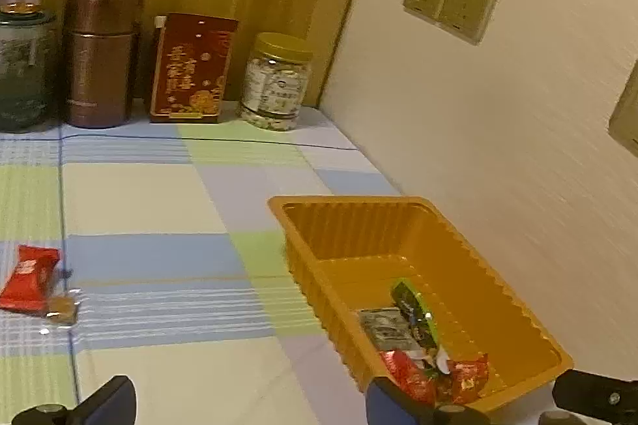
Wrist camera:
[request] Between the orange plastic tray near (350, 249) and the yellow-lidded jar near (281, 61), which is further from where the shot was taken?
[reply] the yellow-lidded jar
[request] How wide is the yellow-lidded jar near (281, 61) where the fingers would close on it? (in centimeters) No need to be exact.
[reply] 9 centimeters
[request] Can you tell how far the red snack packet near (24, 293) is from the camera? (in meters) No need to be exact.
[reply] 0.37 meters
